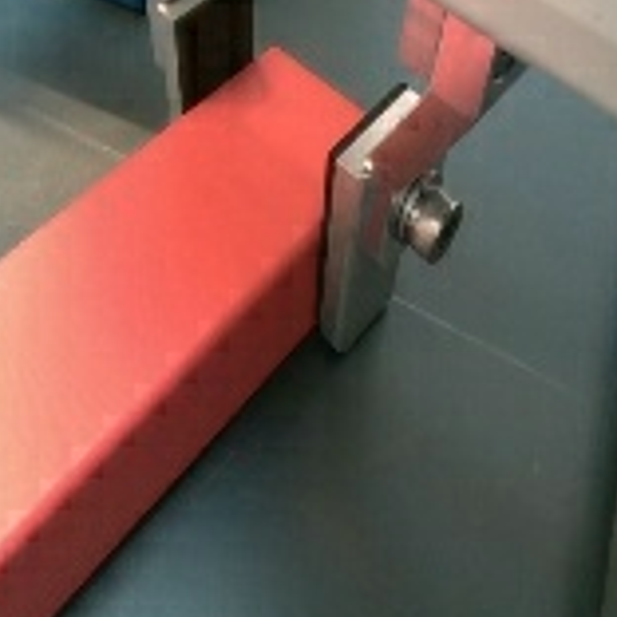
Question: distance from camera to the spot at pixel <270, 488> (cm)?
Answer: About 12.3 cm.

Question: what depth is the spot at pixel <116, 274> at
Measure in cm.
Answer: About 12.0 cm.

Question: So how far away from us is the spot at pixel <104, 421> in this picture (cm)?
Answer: About 10.5 cm.

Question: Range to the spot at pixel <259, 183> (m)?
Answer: About 0.136 m.

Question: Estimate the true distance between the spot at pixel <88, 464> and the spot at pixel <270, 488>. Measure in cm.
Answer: About 3.7 cm.

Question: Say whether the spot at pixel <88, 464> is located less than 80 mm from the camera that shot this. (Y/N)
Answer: N.

